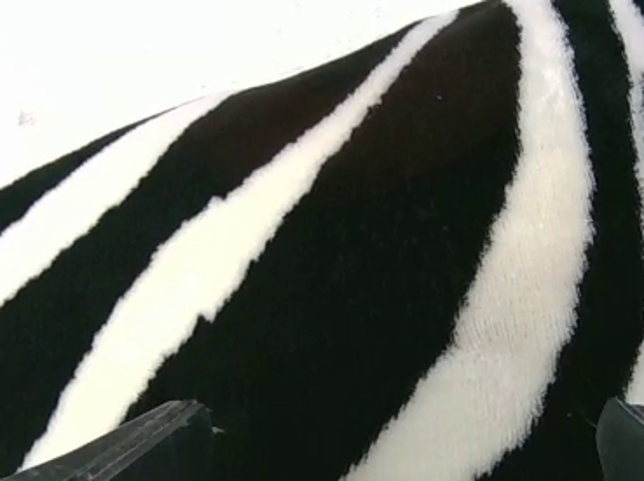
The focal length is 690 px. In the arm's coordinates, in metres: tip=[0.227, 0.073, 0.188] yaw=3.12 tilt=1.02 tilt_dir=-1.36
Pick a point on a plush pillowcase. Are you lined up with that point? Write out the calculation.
Plush pillowcase: pixel (405, 253)
Where the gripper would land if lowered vertically: (432, 407)
Offset right in the image ≈ -0.007 m
Offset up in the image ≈ 0.040 m
Image right, in the arm's axes = (cos(yaw), sin(yaw)) = (cos(3.12), sin(3.12)) = (-1.000, 0.022)
Image up, in the arm's axes = (-sin(yaw), cos(yaw)) = (-0.022, -1.000)
Move = offset right · image right + offset up · image up = -0.007 · (-1.000, 0.022) + 0.040 · (-0.022, -1.000) = (0.006, -0.040) m
Target = tip + move = (0.227, 0.073) + (0.006, -0.040) = (0.233, 0.033) m
Distance to move = √(0.006² + (-0.040)²) = 0.040 m
Lined up (within 0.02 m)? 0.040 ≥ 0.02, so no
